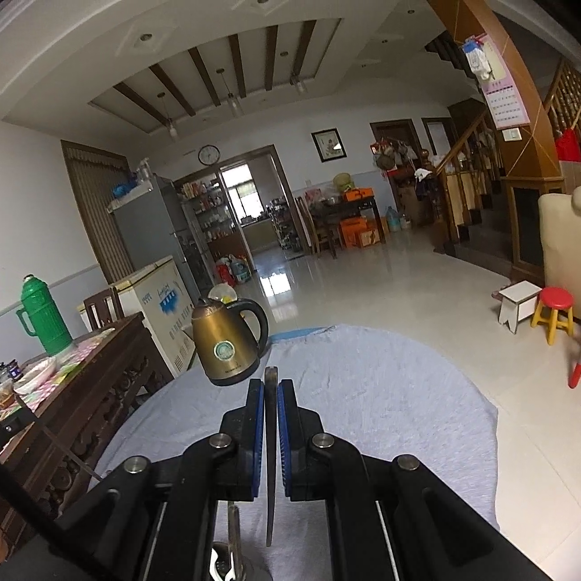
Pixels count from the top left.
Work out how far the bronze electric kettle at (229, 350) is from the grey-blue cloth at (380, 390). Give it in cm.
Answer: 37.7 centimetres
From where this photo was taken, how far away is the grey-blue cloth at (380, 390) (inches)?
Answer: 19.7 inches
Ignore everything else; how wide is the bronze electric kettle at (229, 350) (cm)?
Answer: 20.5 centimetres
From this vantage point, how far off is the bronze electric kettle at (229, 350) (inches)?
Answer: 27.0 inches
